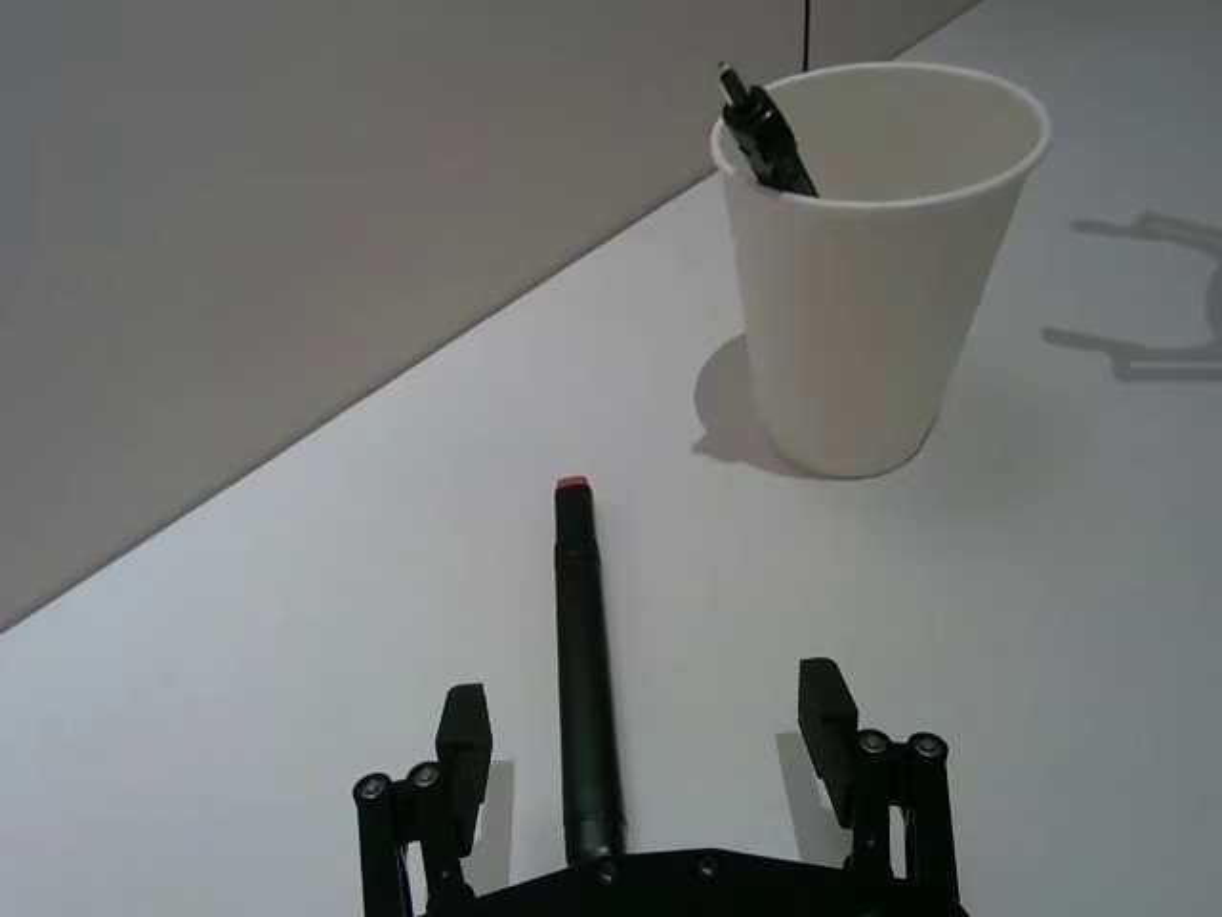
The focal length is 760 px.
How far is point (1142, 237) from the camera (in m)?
0.35
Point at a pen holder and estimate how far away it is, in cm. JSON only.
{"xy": [879, 270], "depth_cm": 19.4}
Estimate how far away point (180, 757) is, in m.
0.24
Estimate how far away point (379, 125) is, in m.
0.29
